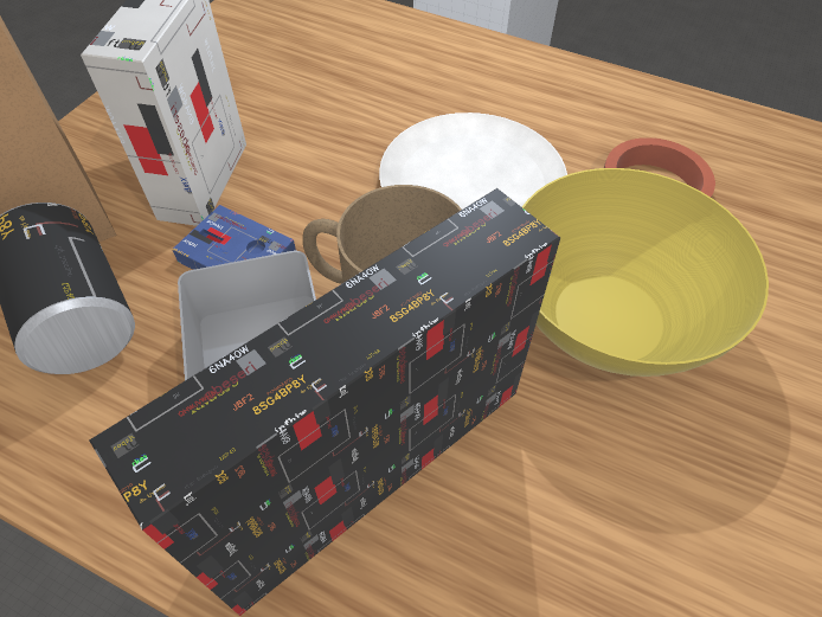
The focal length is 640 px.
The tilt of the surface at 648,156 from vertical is 0°.
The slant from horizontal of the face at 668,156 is 90°.
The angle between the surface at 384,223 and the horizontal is 90°.
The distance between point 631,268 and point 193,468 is 38 cm.
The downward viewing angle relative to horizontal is 54°.
